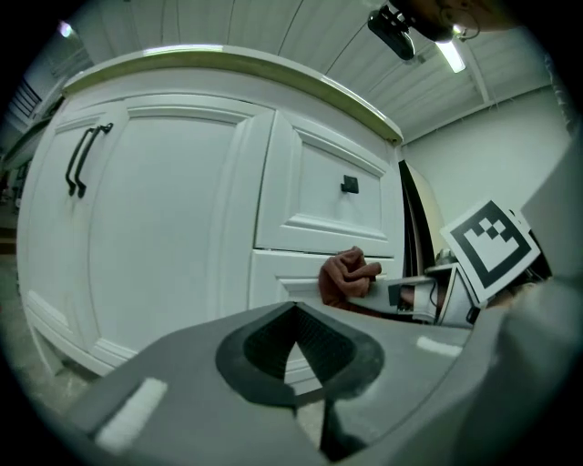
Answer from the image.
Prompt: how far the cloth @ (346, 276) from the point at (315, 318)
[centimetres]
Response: 7.7 centimetres.

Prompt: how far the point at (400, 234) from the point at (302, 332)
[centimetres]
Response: 32.0 centimetres.

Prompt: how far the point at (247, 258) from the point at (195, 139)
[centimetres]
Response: 17.6 centimetres.

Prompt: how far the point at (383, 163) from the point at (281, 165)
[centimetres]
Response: 25.9 centimetres.

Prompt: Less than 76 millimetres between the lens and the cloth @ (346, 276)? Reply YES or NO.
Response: NO.

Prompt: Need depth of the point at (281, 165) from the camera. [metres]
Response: 0.179 metres.

